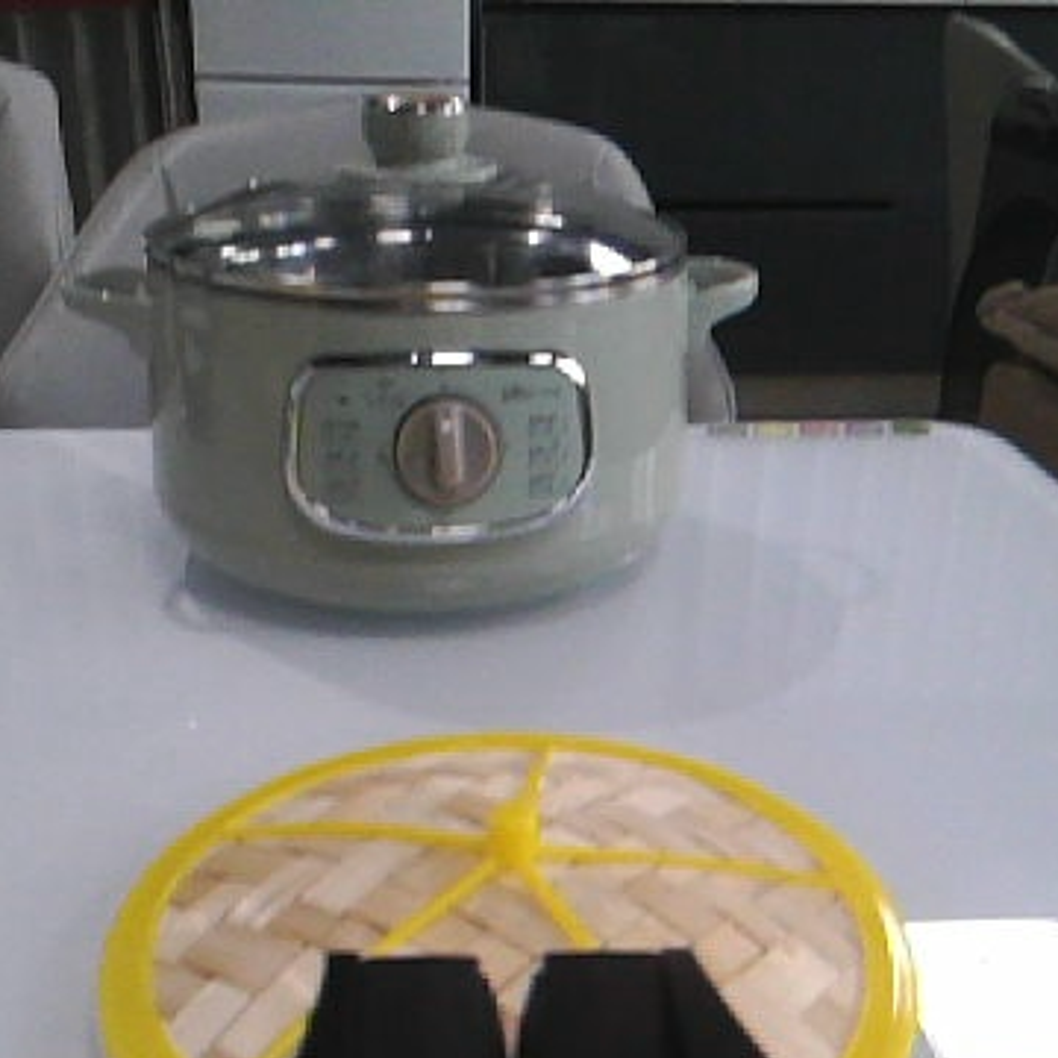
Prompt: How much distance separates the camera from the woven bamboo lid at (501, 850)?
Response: Somewhere near 0.39 m.

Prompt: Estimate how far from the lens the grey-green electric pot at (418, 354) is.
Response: The depth is 0.55 m.

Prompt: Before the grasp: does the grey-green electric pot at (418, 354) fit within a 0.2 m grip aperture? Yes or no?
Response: No

